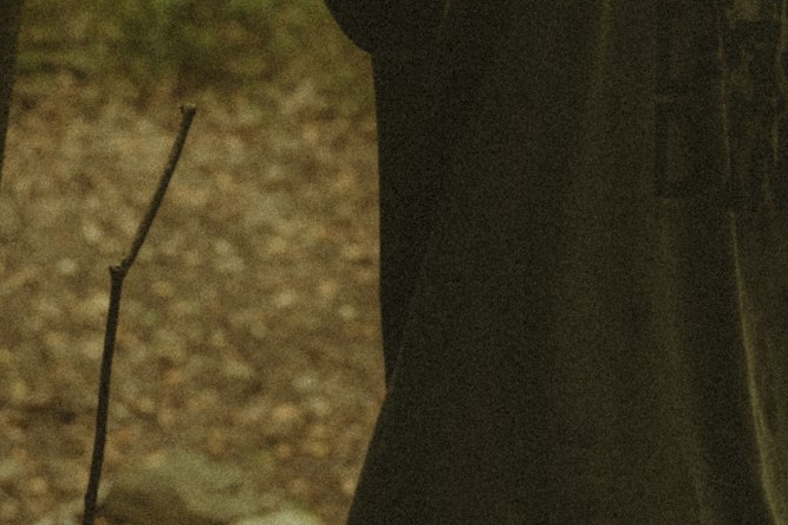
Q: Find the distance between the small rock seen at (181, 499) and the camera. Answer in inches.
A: 133.0 in.
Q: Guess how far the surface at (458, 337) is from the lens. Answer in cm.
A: 164.5 cm.
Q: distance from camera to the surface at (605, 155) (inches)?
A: 64.1 in.
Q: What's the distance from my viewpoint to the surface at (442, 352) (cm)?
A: 165.1 cm.
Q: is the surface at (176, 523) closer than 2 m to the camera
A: No.
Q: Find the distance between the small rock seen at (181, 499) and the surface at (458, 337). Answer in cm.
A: 185.5 cm.
